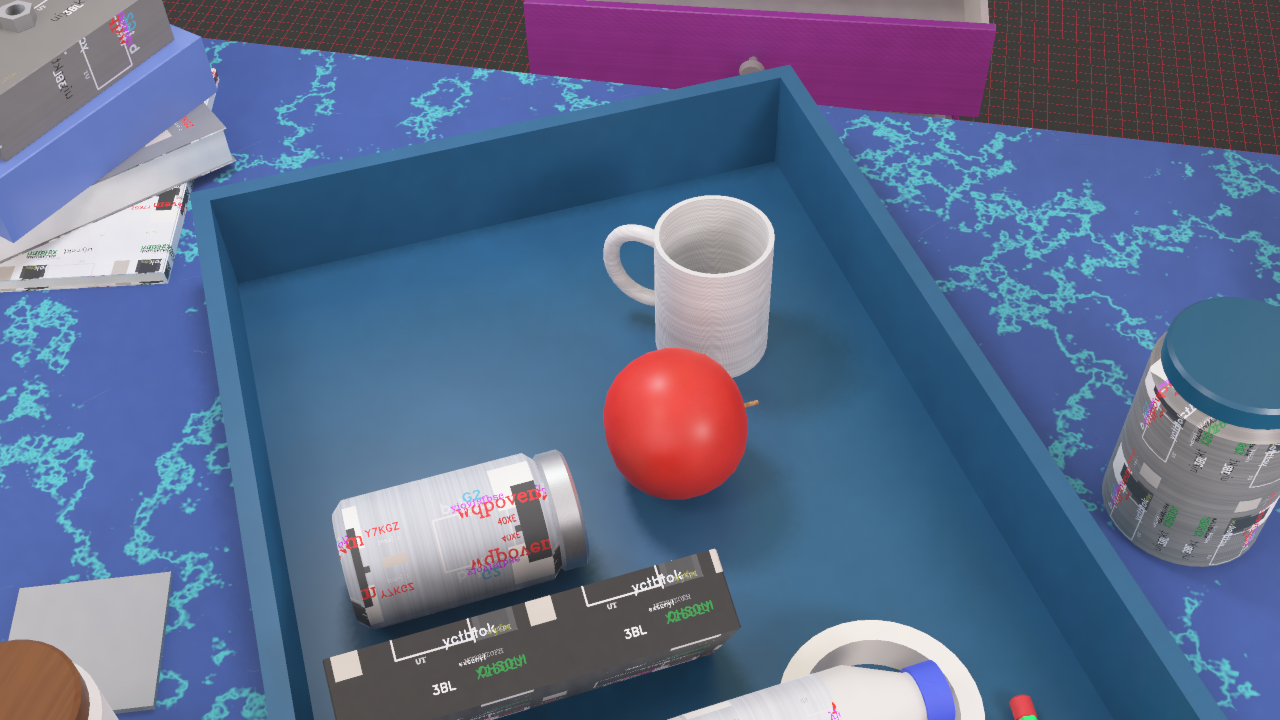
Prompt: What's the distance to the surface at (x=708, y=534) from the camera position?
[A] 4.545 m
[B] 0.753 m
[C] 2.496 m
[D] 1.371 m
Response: [B] 0.753 m

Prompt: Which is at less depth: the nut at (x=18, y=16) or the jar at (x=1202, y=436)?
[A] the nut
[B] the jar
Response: [B] the jar

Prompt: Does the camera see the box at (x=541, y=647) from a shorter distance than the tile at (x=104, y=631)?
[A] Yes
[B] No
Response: [A] Yes

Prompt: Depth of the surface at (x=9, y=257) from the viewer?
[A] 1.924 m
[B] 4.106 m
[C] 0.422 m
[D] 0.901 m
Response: [D] 0.901 m

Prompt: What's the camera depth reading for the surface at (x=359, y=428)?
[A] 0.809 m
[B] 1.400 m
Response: [A] 0.809 m

